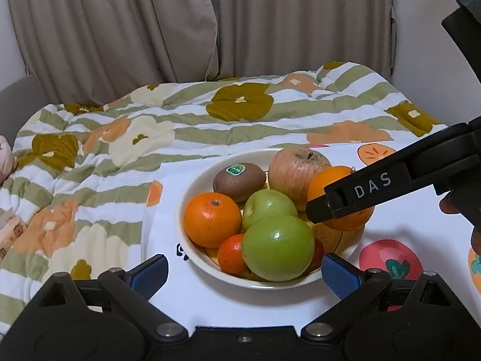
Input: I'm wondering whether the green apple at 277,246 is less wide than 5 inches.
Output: Yes
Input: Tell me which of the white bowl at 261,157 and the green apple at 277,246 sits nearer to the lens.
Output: The green apple
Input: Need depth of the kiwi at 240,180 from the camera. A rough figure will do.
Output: Approx. 28 centimeters
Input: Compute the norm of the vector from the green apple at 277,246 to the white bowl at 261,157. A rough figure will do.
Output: Approx. 18 centimeters
